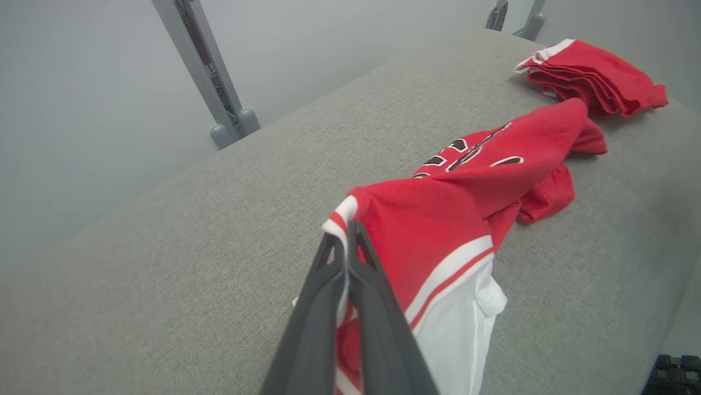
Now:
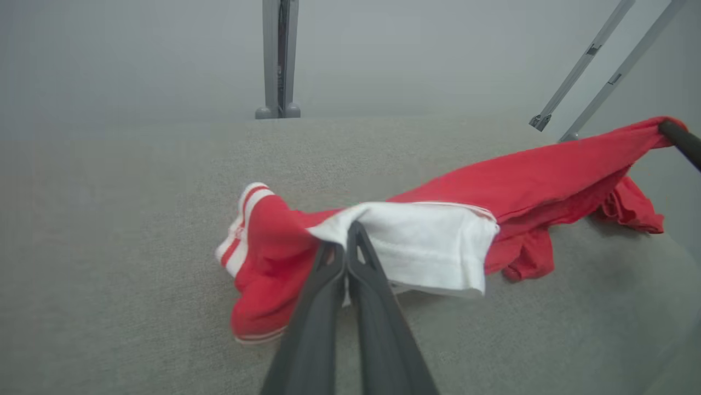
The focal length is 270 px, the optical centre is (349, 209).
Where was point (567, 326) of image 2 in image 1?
[605, 253]
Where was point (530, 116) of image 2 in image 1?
[486, 16]
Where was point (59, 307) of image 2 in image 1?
out of view
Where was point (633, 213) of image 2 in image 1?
[636, 102]
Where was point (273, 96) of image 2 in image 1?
[219, 107]
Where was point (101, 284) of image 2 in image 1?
out of view
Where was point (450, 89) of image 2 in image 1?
[396, 20]
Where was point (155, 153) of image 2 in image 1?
[134, 247]
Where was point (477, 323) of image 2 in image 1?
[521, 292]
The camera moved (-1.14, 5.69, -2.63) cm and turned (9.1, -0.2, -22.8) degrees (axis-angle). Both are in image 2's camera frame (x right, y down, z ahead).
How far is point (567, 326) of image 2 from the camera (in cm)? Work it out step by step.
Match in image 1: (605, 253)
Lens distortion: too large to triangulate
Estimated depth ≈ 25.9 cm
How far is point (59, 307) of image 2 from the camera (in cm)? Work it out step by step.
Match in image 1: out of view, so can't triangulate
Estimated depth ≈ 18.3 cm
